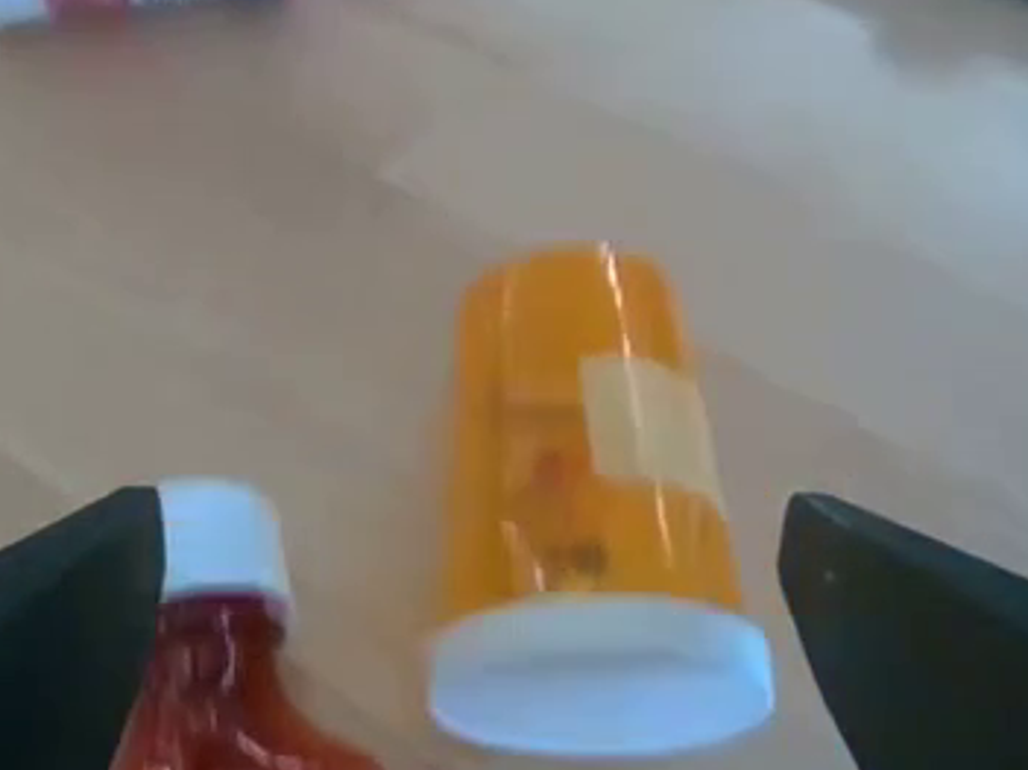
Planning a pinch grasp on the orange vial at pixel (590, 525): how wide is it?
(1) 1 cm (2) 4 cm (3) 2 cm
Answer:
2
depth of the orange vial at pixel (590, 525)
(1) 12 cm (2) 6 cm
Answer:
1
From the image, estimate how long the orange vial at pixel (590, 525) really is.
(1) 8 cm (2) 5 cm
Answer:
1
